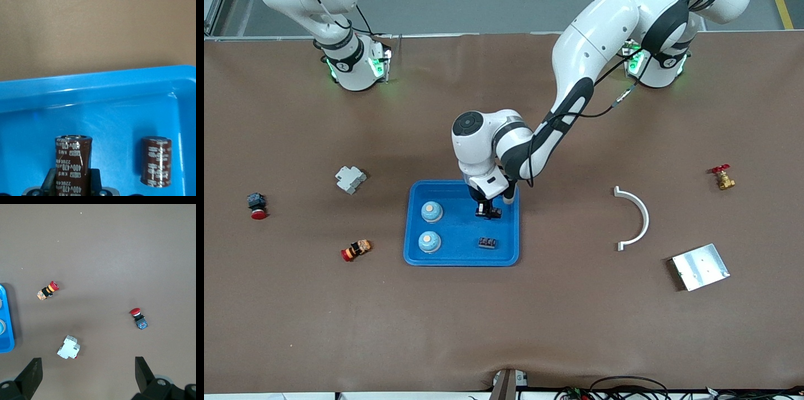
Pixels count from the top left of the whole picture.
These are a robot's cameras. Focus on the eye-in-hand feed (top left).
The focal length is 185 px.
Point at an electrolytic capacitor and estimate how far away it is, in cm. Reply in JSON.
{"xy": [72, 182], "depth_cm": 13.4}
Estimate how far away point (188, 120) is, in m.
0.202
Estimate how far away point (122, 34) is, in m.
0.192
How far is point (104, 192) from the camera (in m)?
0.120
